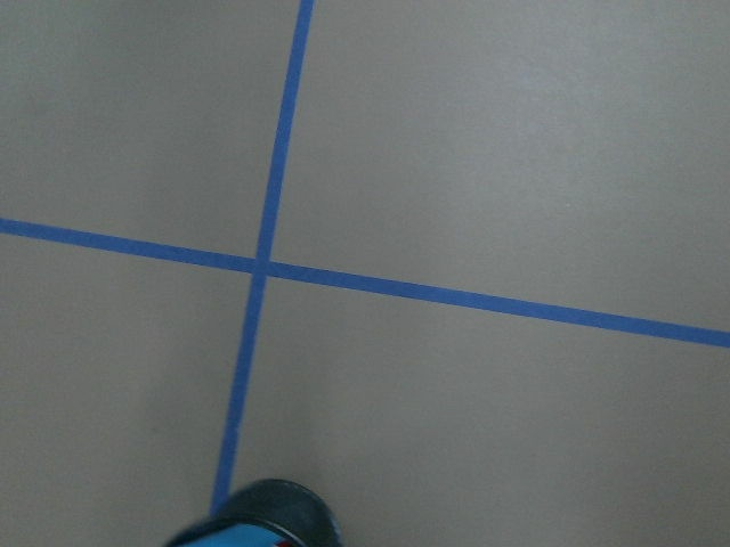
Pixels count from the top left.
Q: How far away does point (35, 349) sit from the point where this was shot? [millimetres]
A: 344mm
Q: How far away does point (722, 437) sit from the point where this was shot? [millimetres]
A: 328mm
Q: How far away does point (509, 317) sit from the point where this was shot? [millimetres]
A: 343mm
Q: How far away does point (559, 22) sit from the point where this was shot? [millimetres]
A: 381mm
